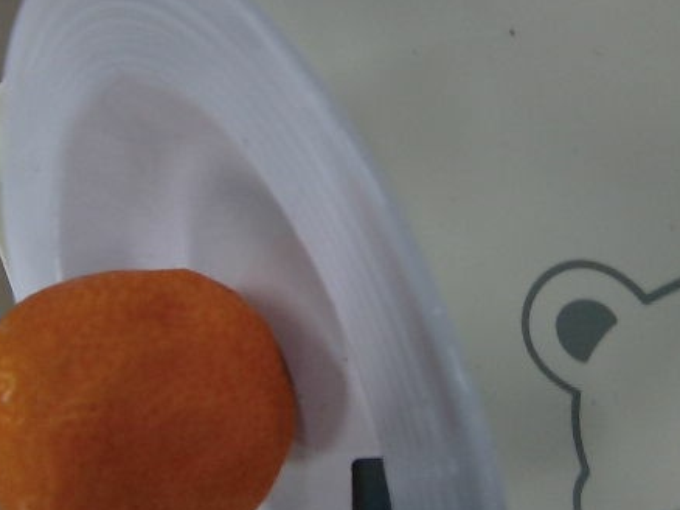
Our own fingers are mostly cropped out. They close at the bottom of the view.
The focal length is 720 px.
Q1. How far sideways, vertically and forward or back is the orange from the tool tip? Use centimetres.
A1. The fingertips need to go 6.6 centimetres to the left, 1.6 centimetres up and 2.5 centimetres forward.

